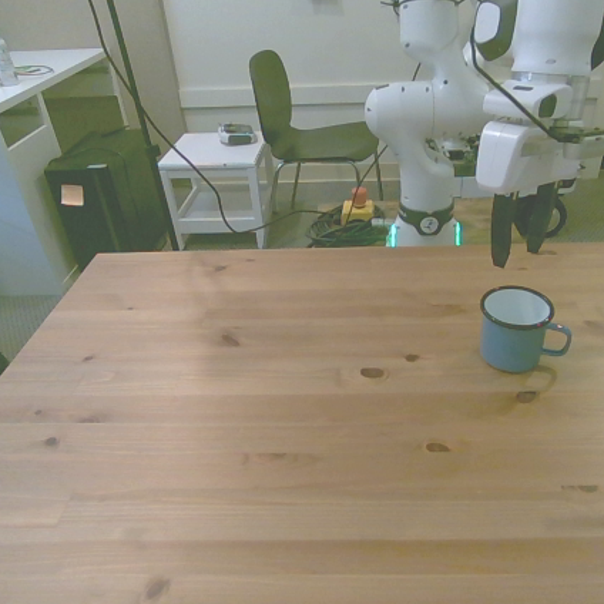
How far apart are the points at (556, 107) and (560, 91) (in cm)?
1.6
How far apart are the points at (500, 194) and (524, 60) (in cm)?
14.6
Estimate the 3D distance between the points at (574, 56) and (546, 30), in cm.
4.1
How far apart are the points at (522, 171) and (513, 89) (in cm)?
9.0
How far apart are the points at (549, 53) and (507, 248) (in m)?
0.218
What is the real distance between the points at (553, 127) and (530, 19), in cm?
11.7
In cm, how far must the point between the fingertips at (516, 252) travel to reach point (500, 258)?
4.8
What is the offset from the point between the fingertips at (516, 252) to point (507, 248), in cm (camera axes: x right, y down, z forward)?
-2.4, -0.2, -4.5
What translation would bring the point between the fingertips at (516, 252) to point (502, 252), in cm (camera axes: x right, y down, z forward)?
-3.0, 0.3, -4.1
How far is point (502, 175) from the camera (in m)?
0.598
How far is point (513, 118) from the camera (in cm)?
59.0
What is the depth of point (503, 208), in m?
0.651
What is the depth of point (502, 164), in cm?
59.6
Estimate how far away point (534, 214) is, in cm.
73.1
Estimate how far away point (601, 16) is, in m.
0.585
